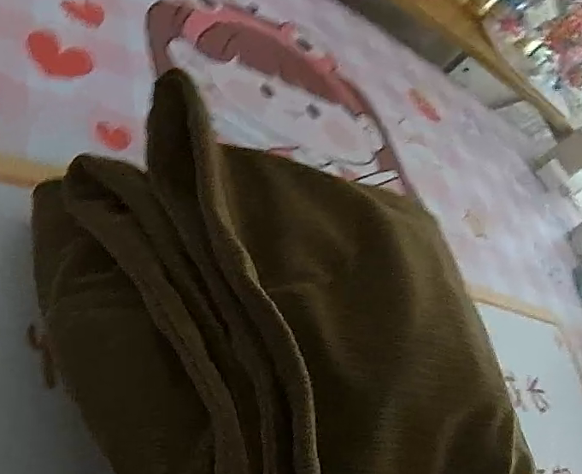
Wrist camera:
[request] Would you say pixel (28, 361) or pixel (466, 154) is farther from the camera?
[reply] pixel (466, 154)
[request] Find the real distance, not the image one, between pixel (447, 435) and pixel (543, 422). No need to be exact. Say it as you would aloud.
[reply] twenty-five centimetres
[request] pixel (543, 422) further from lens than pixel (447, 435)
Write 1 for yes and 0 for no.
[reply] 1
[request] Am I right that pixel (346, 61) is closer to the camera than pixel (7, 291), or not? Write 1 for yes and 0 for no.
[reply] 0
